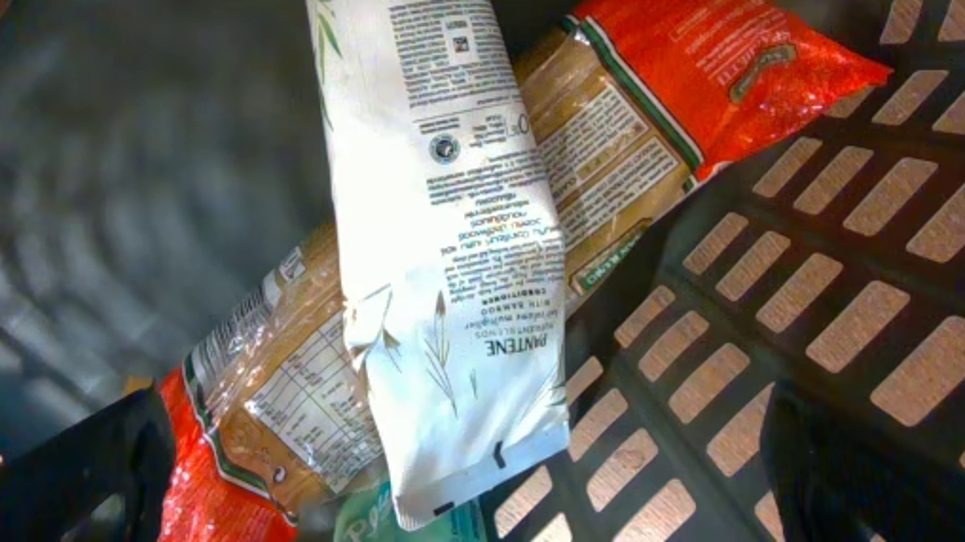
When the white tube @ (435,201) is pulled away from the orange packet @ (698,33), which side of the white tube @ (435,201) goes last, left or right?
right
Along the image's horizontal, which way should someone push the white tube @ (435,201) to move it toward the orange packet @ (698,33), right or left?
right
